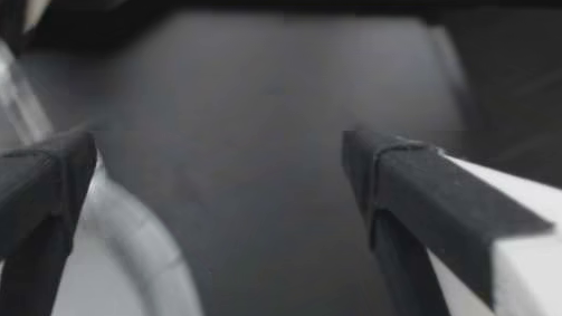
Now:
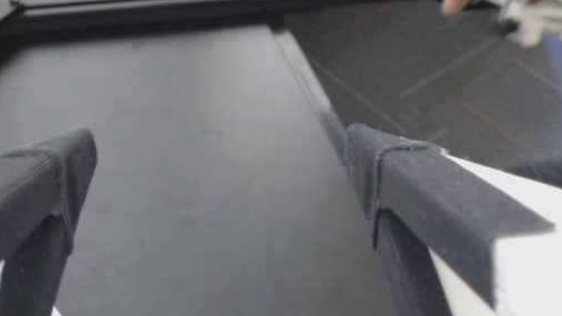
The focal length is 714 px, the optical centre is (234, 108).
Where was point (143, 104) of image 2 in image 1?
[289, 83]
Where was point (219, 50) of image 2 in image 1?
[369, 37]
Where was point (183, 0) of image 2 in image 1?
out of view
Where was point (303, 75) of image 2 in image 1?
[452, 76]
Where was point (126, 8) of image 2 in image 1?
out of view
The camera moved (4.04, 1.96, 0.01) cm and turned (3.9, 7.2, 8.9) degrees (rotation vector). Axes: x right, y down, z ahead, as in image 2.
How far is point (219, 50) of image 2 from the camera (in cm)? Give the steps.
Match in image 1: (369, 37)
Lens distortion: small
With the camera's turn undone = (369, 37) rotated by (-3.9, -7.2, -8.9) degrees = (269, 74)
Shift in x = 269 - 219 = 50 px
Pixels from centre = 269 - 234 = 35 px
Depth = (focal length · move right - pixels from centre · move ahead) / shift = (714 · 4.04 - 35 · 0.01) / 50 = (2884.56 - 0.35) / 50 = 2884.21 / 50 = 57.7 cm
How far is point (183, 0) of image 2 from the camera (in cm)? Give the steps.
Match in image 1: out of view, so can't triangulate
Depth ≈ 59.6 cm
